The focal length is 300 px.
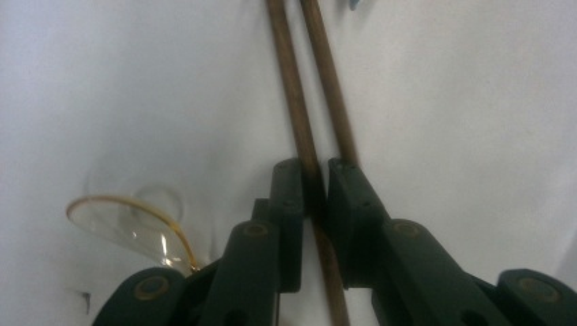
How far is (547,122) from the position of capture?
11.0 cm

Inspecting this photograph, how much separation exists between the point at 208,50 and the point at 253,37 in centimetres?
1.6

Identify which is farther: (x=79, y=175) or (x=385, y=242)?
(x=79, y=175)

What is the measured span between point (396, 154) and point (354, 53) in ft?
0.129

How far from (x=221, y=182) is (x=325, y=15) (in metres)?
0.068

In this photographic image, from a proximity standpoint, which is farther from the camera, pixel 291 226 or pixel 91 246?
pixel 91 246

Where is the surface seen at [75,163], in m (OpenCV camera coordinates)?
(-0.076, 0.000, 0.104)

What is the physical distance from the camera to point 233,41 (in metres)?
0.099

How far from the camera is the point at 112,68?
99 millimetres

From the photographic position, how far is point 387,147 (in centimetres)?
10.9

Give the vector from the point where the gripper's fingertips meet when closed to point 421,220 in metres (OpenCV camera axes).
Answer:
(0.043, 0.016, 0.002)

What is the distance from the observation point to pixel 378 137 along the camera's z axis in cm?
10.8

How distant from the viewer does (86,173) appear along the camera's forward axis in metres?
0.105

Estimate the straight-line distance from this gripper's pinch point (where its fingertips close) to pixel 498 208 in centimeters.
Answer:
7.5

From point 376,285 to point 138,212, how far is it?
0.086m

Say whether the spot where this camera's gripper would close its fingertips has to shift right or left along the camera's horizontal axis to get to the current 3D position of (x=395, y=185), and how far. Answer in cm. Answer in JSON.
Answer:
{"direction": "right", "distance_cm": 3.2}

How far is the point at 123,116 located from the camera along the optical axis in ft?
0.334

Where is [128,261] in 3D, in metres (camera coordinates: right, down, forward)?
(-0.061, 0.038, 0.113)

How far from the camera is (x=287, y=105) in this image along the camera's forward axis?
104 millimetres

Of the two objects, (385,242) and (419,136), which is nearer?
(385,242)

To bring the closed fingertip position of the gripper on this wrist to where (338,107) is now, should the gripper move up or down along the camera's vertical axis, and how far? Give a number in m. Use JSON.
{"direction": "up", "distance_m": 0.026}

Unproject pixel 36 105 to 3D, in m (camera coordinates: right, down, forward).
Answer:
(-0.086, -0.020, 0.100)

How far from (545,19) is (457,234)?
8.3 cm

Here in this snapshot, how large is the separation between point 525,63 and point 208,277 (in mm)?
126

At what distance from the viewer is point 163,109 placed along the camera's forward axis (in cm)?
10.2
